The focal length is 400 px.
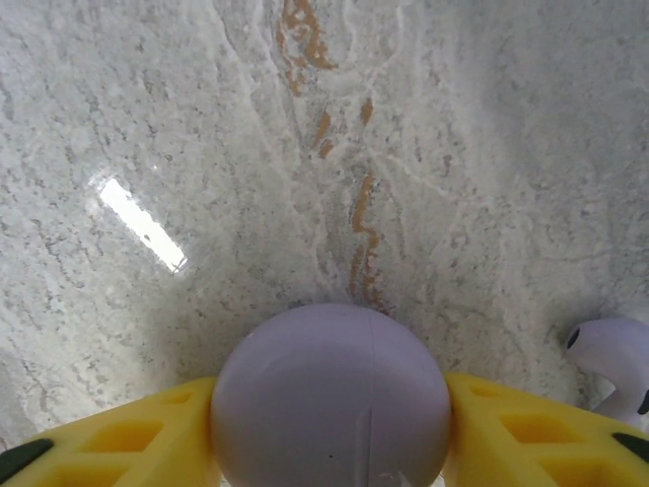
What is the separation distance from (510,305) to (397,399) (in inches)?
1.42

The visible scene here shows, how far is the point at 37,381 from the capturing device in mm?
92

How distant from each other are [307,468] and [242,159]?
60 millimetres

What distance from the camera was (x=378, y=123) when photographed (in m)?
0.078

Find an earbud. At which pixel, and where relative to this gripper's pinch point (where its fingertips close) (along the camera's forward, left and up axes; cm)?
[611,355], offset (-1.2, -5.9, 1.2)

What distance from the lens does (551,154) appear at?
80mm

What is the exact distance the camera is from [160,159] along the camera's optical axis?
3.13 inches

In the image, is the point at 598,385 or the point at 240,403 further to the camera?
the point at 598,385

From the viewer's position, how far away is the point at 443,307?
0.088m

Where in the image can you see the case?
[330, 396]

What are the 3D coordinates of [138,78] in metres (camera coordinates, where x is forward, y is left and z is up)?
(0.076, 0.036, 0.032)

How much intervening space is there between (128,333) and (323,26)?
0.252ft

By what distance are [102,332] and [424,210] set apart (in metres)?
0.076

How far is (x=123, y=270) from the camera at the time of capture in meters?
0.085

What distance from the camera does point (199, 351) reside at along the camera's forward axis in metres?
0.091

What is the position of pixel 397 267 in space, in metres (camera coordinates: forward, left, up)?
(0.086, -0.015, -0.005)

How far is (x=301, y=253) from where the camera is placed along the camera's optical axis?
85 millimetres
